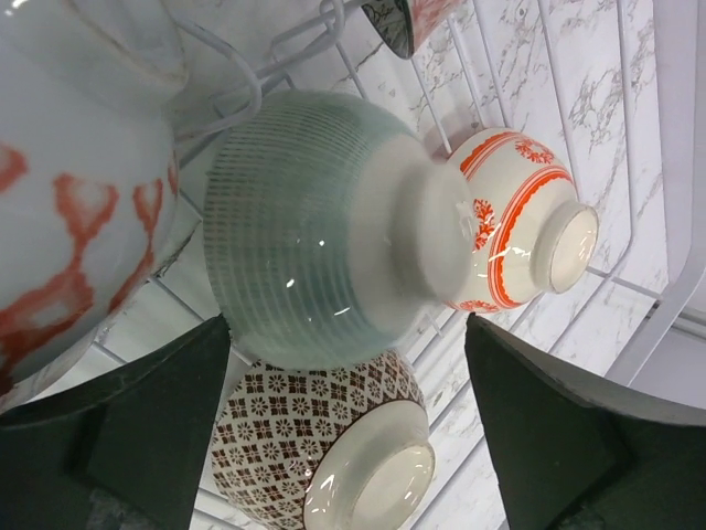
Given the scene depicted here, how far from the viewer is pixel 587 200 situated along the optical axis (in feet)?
1.243

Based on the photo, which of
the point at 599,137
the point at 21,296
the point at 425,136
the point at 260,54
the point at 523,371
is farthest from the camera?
the point at 599,137

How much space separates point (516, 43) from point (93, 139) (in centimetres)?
27.6

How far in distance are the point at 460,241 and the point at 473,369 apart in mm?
46

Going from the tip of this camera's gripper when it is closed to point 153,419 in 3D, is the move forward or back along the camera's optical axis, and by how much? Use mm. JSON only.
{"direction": "back", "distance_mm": 56}

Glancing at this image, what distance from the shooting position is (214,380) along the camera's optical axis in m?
0.134

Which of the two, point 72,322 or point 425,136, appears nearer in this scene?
point 72,322

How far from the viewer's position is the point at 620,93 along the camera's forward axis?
355 millimetres

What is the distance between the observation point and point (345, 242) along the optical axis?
131 mm

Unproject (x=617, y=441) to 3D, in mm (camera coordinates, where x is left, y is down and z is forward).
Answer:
(-40, 26, 64)

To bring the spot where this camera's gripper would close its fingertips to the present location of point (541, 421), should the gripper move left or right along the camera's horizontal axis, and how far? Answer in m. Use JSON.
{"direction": "right", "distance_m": 0.042}

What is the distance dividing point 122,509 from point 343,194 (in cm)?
9.4

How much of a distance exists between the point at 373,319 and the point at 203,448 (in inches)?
2.48

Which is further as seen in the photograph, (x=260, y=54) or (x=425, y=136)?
(x=425, y=136)

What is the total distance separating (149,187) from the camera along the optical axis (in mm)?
74

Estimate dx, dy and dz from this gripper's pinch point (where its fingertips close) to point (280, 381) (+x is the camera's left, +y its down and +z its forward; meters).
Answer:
(0.029, 0.030, 0.040)

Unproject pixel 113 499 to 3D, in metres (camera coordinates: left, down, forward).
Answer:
(0.043, 0.042, 0.077)

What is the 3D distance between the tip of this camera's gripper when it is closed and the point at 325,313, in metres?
0.017

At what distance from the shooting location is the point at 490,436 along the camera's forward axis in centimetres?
12.3

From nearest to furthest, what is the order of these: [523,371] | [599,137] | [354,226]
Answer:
[523,371] → [354,226] → [599,137]

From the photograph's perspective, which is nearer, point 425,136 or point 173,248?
point 173,248

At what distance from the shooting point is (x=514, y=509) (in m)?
0.106

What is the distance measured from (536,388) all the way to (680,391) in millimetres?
619

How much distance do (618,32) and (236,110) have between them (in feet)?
1.018

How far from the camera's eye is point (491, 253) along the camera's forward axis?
219 mm

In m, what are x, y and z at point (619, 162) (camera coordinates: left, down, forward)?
(-0.246, -0.094, 0.392)

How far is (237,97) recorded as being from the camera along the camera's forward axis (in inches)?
7.14
